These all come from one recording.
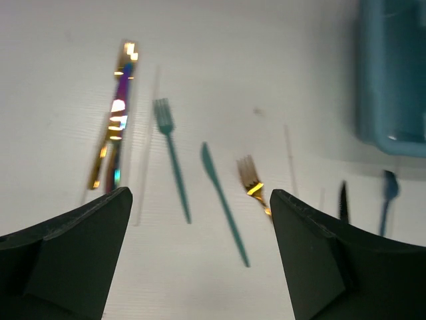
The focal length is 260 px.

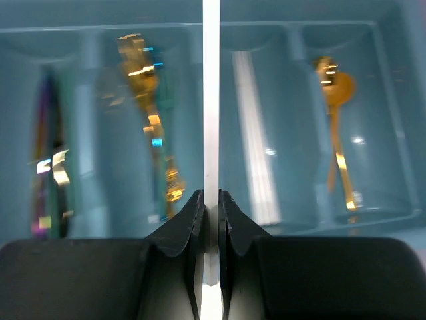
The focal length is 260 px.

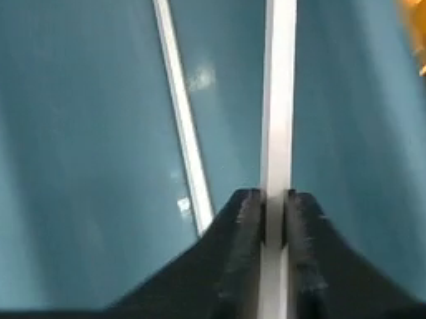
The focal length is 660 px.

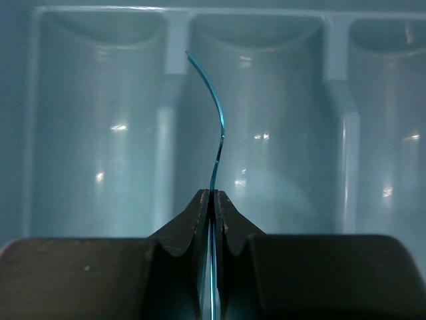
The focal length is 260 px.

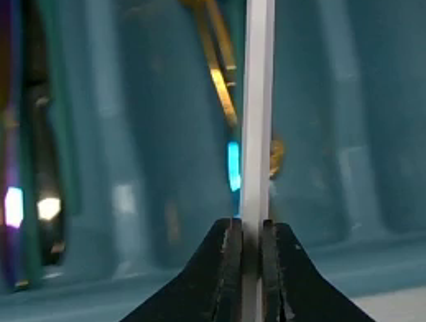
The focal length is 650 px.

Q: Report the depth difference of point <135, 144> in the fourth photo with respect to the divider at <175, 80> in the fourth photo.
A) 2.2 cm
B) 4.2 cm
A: B) 4.2 cm
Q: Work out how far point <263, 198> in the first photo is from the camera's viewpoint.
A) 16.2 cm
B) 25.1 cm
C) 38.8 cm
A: C) 38.8 cm
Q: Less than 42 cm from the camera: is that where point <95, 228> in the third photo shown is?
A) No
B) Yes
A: B) Yes
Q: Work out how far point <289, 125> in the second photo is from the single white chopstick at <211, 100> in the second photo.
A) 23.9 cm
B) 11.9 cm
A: A) 23.9 cm
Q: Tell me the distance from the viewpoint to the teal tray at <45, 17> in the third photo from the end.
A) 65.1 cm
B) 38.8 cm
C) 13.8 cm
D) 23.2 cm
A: D) 23.2 cm
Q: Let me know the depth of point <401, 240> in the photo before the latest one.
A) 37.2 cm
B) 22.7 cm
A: B) 22.7 cm
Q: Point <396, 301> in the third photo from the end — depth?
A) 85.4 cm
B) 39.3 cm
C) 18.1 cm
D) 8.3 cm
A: D) 8.3 cm
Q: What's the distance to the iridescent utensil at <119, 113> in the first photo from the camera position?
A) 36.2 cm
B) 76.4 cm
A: A) 36.2 cm
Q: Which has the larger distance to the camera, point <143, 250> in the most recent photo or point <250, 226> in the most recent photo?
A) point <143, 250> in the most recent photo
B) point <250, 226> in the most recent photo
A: A) point <143, 250> in the most recent photo
